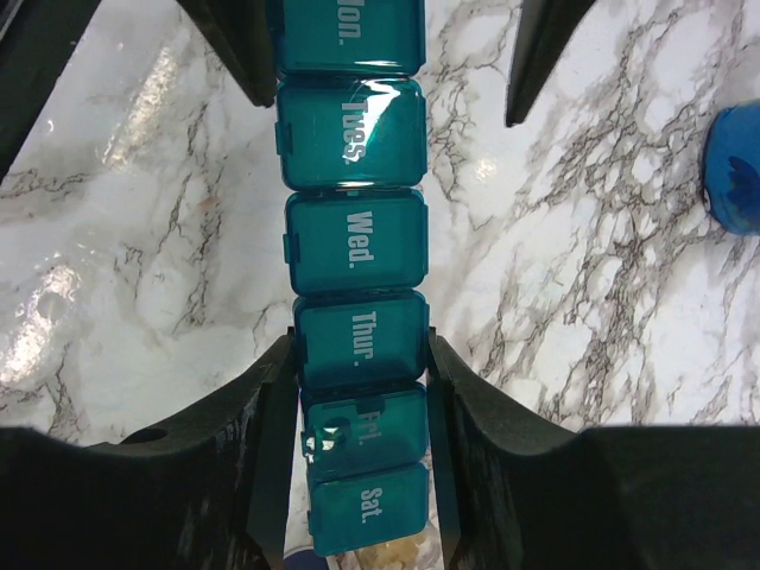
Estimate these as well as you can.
Measured side to side, is the teal pill organiser at (349, 133) larger than 50 millimeters? Return JSON. -> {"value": false}
What would the teal pill organiser at (349, 133) measure tip to tip (millimetres)? No need to be exact. Return JSON. -> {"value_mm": 40}
